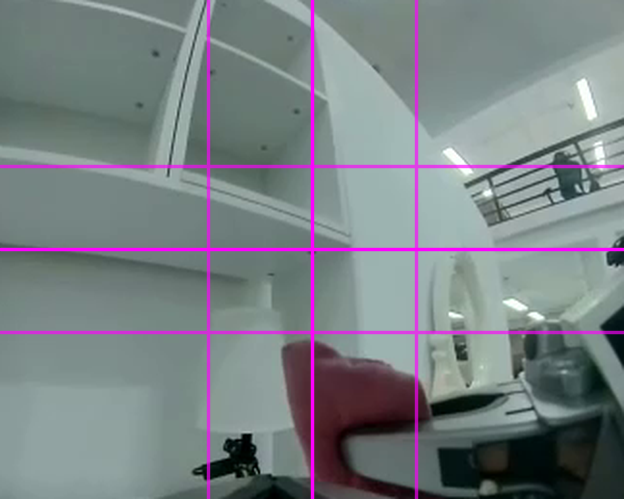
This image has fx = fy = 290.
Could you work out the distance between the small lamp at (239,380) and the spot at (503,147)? 4111 mm
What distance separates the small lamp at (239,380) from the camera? 319 mm
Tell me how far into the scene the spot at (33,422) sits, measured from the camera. 252 mm
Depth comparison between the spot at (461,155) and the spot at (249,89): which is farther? the spot at (461,155)
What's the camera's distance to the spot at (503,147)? 3335 mm
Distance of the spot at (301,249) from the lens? 434 mm
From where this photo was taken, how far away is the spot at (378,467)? 103 mm
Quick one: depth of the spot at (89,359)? 341 mm
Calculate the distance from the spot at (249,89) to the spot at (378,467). 528 mm
